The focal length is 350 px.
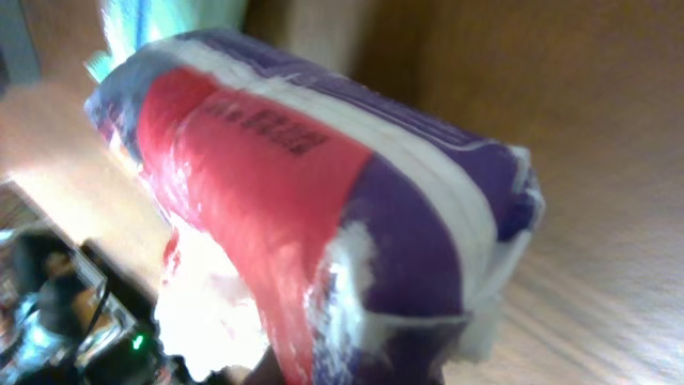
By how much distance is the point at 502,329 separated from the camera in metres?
0.148

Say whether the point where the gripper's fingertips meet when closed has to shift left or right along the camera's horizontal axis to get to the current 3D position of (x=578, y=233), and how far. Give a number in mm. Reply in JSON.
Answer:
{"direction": "right", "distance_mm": 80}

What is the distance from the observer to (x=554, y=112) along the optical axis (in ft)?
0.348

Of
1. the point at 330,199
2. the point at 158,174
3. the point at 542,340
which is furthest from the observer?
the point at 542,340

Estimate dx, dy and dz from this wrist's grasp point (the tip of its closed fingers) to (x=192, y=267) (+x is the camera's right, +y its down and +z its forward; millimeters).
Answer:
(-50, -8, 24)

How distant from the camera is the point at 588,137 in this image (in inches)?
4.07

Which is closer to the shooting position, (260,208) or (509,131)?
(260,208)

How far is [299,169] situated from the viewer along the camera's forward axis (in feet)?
0.215

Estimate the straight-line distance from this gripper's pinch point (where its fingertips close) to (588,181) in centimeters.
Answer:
8.8

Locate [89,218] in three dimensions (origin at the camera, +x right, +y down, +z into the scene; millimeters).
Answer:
(-373, 41, 514)

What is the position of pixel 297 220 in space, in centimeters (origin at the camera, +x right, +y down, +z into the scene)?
(-0.7, 0.5, 6.2)

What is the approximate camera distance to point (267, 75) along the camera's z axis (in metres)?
0.087

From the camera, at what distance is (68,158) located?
45.1cm

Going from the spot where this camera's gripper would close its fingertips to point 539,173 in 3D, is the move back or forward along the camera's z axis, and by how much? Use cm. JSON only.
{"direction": "forward", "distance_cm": 2.1}

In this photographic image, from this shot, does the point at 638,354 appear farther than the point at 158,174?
Yes

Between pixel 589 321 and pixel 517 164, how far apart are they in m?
0.094

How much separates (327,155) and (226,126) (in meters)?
0.026

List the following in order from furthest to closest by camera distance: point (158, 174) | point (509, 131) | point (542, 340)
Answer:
point (542, 340) > point (509, 131) > point (158, 174)

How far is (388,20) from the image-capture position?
12.6cm

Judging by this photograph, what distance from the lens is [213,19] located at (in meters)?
0.152

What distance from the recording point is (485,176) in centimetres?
6.5

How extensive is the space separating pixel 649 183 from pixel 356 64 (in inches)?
4.12

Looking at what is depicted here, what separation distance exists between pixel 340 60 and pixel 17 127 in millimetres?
674

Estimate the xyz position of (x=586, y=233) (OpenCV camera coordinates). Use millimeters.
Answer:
(82, 14, 114)

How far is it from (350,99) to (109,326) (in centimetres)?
49.6

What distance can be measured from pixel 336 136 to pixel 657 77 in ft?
0.288
